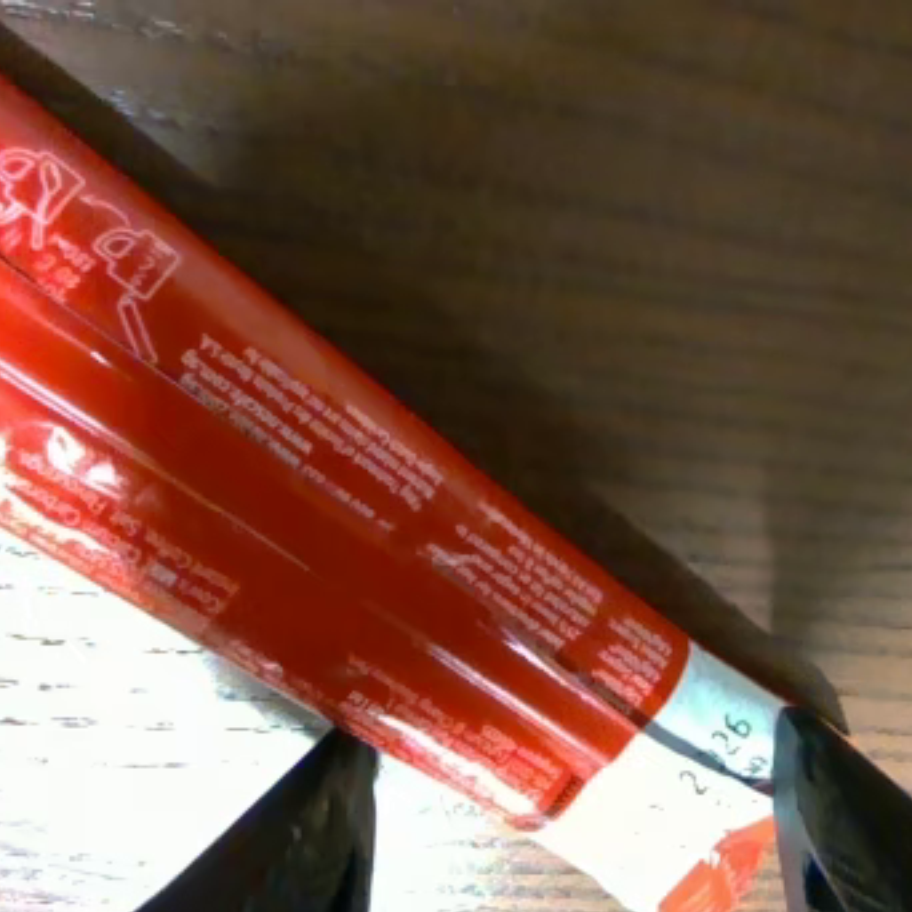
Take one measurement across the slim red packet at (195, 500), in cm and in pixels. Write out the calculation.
Actual size ≈ 2.8 cm
Endpoints: (136, 600), (301, 325)
Apparent size = √((301 − 136)² + (600 − 325)²) = 321 px
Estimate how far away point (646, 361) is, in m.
0.086
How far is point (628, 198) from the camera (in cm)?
7.9
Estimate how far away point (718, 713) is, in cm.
9.5
